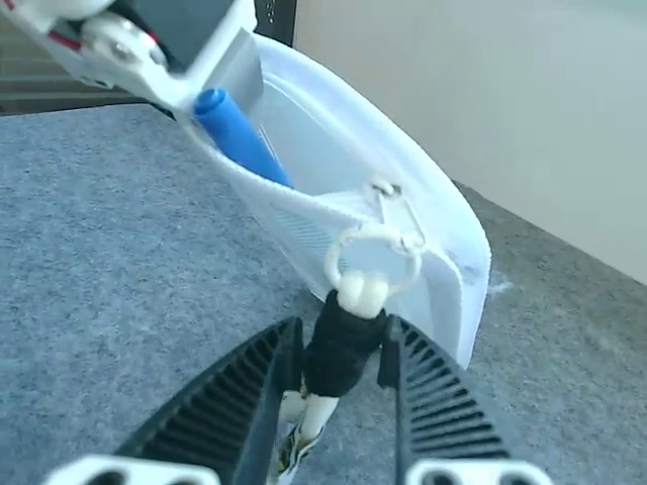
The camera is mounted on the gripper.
Say the depth of the surface at column 109, row 390.

It's about 0.248 m away.

I want to know how far the surface at column 114, row 467 is from the camera.

I'd estimate 0.070 m.

For my depth test, please say which of the surface at column 259, row 351 and the surface at column 551, row 229 is the farther object.

The surface at column 551, row 229 is further.

How much is the distance from the surface at column 365, row 126 to the surface at column 551, row 229?

About 0.421 m.

How much distance separates the camera from the surface at column 514, row 301?

I'd estimate 0.379 m.

I'd like to know which is nearer the camera: the surface at column 365, row 126 or the surface at column 445, row 108.

The nearer one is the surface at column 365, row 126.

How far would I have to move to get from the surface at column 114, row 467 to the surface at column 514, row 301 in a straight line?

~0.359 m

